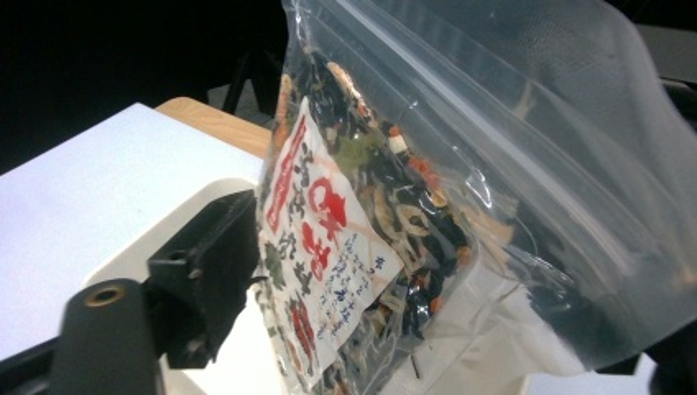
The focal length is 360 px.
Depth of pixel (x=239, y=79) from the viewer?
roughly 142.3 cm

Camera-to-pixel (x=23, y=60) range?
roughly 90.1 cm

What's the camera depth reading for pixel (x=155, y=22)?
roughly 112.3 cm

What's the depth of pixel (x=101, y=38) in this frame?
roughly 102.1 cm

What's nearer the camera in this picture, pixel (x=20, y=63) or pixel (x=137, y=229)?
pixel (x=137, y=229)

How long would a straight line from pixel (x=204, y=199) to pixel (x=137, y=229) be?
roughly 15.0 cm

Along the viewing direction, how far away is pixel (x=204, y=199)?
roughly 26.7 cm

